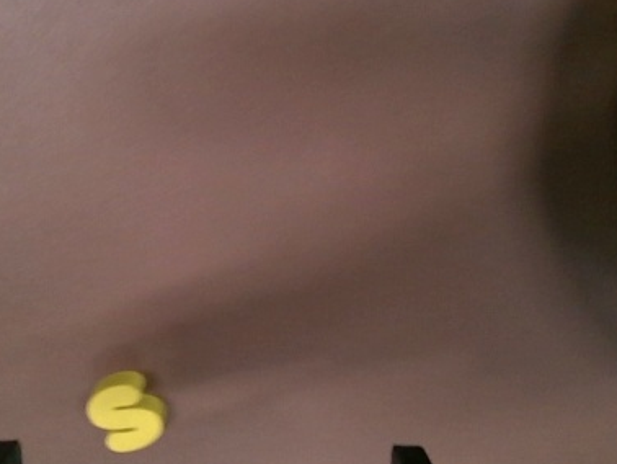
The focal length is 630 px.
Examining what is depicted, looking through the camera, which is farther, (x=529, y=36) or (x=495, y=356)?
(x=495, y=356)

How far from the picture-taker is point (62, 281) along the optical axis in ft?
0.602

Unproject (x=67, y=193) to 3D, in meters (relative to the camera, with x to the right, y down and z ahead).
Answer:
(-0.068, -0.011, 0.174)

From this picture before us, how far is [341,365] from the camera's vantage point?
20.4 cm

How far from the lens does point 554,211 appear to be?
192 millimetres

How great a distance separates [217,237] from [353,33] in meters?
0.068

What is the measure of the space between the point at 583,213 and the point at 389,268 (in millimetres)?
59

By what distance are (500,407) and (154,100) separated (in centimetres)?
14.9

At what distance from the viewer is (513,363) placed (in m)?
0.210

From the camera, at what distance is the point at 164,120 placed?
0.559ft

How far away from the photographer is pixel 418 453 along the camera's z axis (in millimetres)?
144

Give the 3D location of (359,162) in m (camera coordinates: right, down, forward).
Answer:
(0.014, -0.020, 0.181)

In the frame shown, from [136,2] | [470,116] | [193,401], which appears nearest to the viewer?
[136,2]

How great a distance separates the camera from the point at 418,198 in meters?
0.186

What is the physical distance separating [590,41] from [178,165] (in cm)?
11.6

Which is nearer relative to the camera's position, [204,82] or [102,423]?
[204,82]

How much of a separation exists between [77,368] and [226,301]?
0.173 feet

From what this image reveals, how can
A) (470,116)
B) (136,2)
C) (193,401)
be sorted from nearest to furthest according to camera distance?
1. (136,2)
2. (470,116)
3. (193,401)

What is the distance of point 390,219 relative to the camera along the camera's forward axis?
0.616ft

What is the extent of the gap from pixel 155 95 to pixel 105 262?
5.2 centimetres

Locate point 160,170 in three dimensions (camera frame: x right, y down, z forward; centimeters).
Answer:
(-4.2, -1.7, 17.5)

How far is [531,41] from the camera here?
0.174 m

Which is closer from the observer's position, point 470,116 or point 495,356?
point 470,116
